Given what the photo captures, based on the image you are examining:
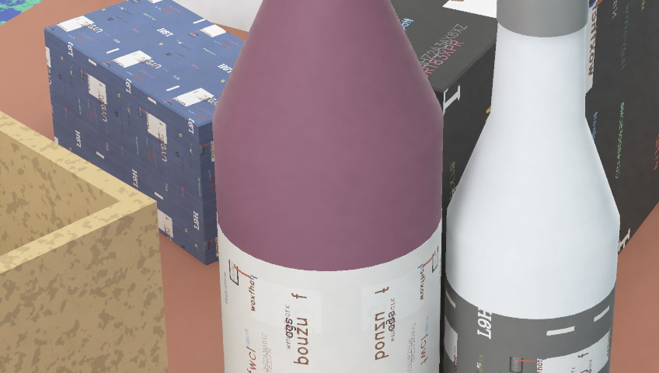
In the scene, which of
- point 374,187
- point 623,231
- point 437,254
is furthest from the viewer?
point 623,231

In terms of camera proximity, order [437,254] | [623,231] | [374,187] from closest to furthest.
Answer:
[374,187] → [437,254] → [623,231]

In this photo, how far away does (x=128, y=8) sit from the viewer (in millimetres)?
973

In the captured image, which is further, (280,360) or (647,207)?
(647,207)

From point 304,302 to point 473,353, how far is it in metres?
0.078

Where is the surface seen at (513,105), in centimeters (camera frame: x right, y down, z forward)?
(6.0, -2.7, 63.9)

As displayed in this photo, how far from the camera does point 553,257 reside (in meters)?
0.649

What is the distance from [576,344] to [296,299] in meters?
0.105

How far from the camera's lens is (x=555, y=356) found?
0.669 meters

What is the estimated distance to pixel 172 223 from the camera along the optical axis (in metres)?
0.917

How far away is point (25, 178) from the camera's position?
66.6 centimetres

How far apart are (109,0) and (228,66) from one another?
0.263 metres

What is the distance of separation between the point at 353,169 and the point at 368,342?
6.6cm

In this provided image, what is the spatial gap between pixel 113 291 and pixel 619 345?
11.69 inches

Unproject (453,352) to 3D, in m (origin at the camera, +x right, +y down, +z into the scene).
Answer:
(0.044, 0.059, 0.689)

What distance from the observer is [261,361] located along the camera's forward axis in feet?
2.136

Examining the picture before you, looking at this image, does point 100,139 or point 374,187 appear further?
point 100,139

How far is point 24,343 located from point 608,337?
209 mm

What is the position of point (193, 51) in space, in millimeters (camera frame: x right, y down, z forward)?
(-65, -65, 930)

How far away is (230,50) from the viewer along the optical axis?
93.0 cm

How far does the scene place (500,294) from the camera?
25.94 inches

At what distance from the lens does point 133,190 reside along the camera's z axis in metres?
0.630

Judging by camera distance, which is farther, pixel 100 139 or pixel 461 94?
pixel 100 139
